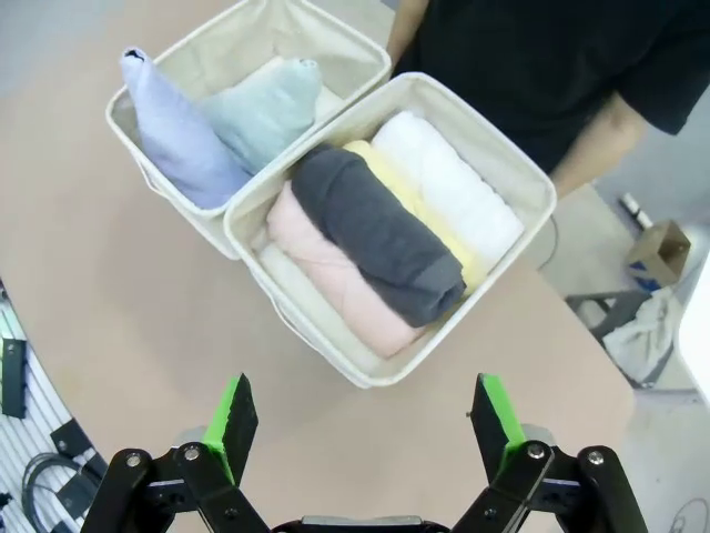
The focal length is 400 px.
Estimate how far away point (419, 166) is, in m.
0.448
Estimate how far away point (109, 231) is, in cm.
47.9
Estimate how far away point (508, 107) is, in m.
0.479
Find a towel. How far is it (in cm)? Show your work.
Location: (403, 260)
Edge pixels: (305, 155), (448, 309)
Span in the image = √((448 − 305)² + (309 − 155)²) = 210 px
Actual span ≈ 20.0 cm
Depth = focal length × actual span / span in the image = 400 × 20.0 / 210 = 38.1 cm
